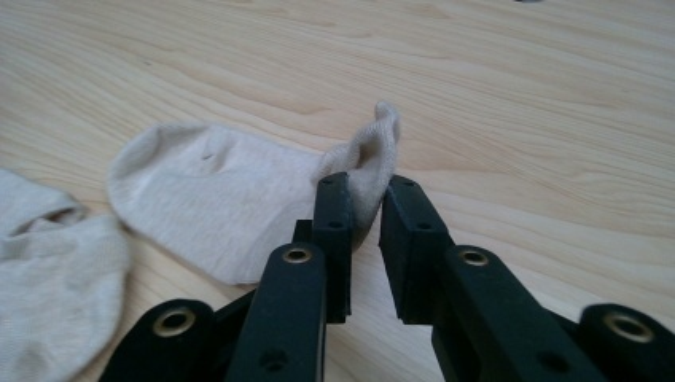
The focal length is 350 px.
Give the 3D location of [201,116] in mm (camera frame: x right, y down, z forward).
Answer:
(-82, -45, 210)

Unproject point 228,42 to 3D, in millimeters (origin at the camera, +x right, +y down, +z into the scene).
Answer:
(-83, -113, 263)

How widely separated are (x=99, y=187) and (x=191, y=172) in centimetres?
4.7

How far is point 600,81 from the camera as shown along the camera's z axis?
240 millimetres

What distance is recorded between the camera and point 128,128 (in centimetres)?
20.3

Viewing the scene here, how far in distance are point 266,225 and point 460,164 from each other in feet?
0.357

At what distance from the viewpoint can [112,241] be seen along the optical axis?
14.5 cm

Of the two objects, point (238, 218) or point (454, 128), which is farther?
point (454, 128)

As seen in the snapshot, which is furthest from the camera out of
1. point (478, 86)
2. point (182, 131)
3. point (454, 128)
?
point (478, 86)

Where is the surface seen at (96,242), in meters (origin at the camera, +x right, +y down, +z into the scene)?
(-0.101, 0.022, 0.144)

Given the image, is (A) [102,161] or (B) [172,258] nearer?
(B) [172,258]

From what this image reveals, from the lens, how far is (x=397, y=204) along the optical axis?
0.085 metres

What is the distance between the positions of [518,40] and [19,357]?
34.8cm

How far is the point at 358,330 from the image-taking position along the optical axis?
13.6 centimetres

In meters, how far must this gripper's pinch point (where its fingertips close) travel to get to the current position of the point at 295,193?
0.068

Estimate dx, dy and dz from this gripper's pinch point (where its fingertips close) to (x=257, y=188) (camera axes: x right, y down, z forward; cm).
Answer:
(-4.9, -0.8, 6.1)

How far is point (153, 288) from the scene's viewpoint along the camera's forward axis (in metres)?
0.144

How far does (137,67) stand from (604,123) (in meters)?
0.310

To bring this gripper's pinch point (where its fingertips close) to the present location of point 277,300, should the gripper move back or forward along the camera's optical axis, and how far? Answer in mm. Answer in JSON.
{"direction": "back", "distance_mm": 54}

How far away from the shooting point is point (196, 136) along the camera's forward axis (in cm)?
18.9

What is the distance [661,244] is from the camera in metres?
0.162

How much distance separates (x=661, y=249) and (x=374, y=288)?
13.6cm

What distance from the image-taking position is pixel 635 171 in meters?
0.190

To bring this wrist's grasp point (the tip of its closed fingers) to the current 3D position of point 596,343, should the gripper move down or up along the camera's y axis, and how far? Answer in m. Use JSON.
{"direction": "down", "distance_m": 0.018}

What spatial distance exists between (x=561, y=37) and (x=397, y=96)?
0.536 ft

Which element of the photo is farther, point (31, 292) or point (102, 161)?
point (102, 161)

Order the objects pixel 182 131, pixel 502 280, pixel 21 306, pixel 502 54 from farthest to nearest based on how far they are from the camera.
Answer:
pixel 502 54 > pixel 182 131 > pixel 21 306 > pixel 502 280
